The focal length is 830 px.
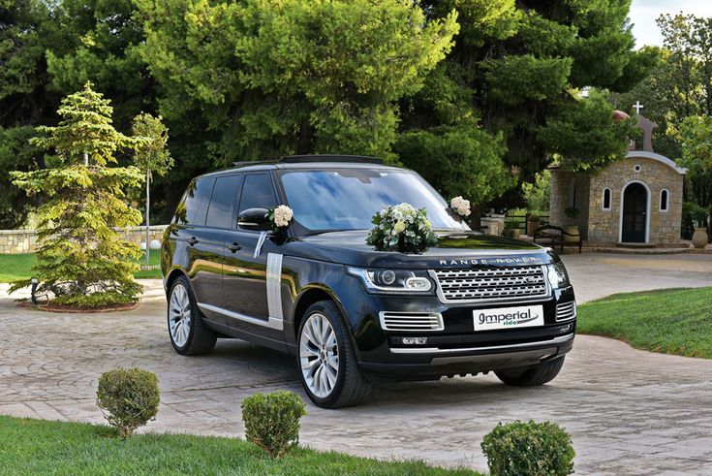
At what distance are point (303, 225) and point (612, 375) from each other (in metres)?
3.38

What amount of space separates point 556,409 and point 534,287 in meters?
0.95

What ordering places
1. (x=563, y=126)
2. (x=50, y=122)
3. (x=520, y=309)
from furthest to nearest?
(x=50, y=122) → (x=563, y=126) → (x=520, y=309)

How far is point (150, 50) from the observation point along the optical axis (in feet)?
87.2

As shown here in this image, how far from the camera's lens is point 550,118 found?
30672mm

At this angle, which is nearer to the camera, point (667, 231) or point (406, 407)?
point (406, 407)

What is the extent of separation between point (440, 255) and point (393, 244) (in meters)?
0.37

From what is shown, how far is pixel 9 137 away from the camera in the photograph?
32.6 m

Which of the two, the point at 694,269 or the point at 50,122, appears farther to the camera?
the point at 50,122

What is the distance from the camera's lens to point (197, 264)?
8977 millimetres

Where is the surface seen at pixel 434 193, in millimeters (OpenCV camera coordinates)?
(795, -452, 8422)

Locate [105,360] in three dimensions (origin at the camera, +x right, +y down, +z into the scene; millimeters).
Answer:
(-2757, 1341, 9133)

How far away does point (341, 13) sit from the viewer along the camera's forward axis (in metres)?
23.4

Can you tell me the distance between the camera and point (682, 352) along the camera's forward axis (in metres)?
9.86

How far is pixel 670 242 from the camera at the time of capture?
35156 millimetres

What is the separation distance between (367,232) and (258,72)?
1920 centimetres

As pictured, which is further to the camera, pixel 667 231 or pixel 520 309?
pixel 667 231

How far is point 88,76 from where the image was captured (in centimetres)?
3031

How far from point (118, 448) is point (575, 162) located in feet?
90.3

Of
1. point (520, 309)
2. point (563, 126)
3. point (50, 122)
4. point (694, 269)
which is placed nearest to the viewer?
point (520, 309)

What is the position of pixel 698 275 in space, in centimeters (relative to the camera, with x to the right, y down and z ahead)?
(950, 105, 2302)

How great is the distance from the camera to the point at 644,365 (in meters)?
8.74

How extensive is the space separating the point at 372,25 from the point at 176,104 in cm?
761
